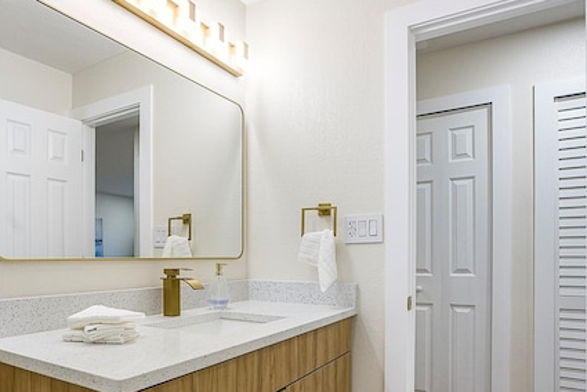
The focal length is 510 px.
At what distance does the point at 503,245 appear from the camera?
2824 millimetres

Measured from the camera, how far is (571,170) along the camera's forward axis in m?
2.70

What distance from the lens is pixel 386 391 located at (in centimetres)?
209

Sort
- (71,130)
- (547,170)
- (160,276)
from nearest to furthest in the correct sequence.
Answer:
(71,130) → (160,276) → (547,170)

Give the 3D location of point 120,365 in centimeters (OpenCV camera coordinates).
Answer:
(-37, 36, 107)

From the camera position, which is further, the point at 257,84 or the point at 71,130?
the point at 257,84

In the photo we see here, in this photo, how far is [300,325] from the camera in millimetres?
1685

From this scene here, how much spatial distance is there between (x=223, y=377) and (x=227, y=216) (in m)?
1.08

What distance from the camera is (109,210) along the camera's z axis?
5.55ft

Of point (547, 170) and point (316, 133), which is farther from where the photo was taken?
point (547, 170)

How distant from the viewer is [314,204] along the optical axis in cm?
229

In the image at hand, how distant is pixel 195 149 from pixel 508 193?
1692 mm

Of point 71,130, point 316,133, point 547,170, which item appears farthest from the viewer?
point 547,170

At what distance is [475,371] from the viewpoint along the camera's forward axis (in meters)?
2.90

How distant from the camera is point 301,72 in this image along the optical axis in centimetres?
235

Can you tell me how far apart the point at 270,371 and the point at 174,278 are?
52 centimetres

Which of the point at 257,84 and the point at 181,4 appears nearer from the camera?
the point at 181,4

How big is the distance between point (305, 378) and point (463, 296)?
1.51 meters

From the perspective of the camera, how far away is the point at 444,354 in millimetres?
2996

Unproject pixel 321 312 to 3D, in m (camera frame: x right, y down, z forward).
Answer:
(0.10, 0.45, 1.99)

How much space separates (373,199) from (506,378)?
4.45ft

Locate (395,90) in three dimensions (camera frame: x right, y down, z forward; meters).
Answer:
(0.40, -0.43, 2.11)

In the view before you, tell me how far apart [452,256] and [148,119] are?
1.93m
